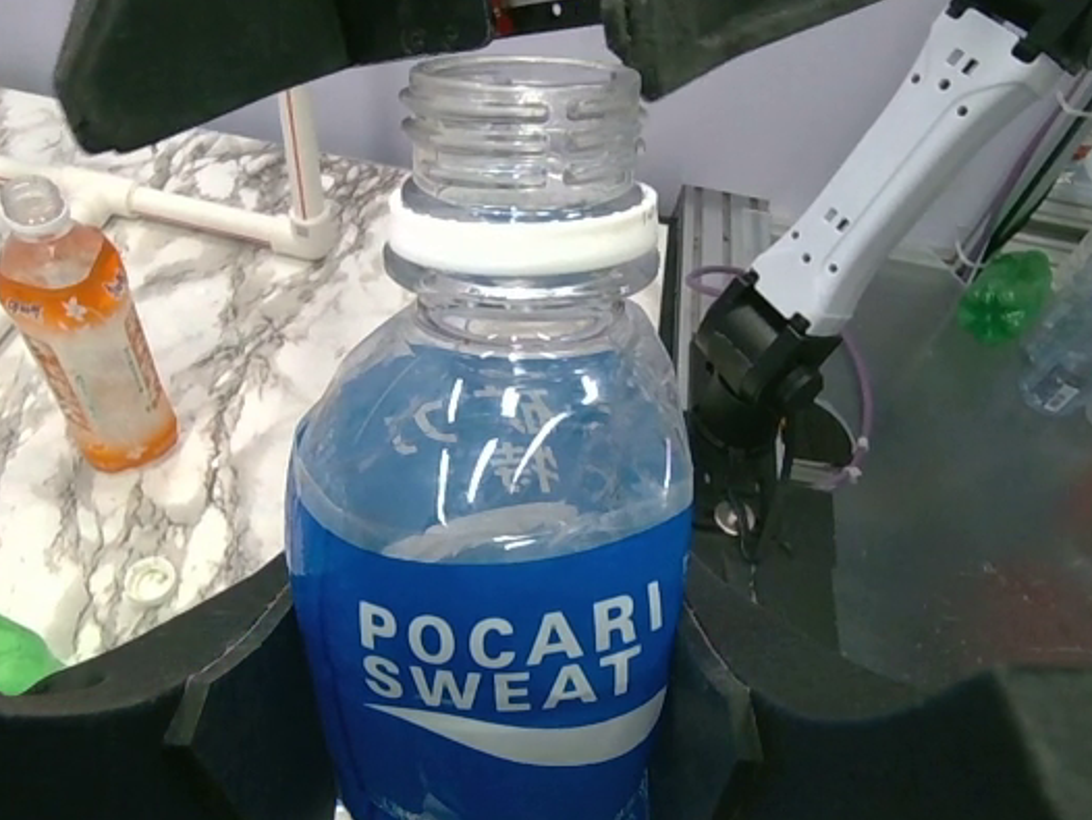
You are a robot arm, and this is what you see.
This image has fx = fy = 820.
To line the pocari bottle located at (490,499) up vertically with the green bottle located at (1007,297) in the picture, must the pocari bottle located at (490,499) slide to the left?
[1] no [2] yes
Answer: [1] no
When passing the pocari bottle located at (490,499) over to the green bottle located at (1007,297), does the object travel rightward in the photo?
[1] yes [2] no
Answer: [1] yes
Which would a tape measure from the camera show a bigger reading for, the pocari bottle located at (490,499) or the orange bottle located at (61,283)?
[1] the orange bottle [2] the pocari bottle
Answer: [1] the orange bottle
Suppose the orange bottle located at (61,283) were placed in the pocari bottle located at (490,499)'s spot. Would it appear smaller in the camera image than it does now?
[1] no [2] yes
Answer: [1] no
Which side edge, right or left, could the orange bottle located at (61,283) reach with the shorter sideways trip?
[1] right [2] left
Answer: [2] left
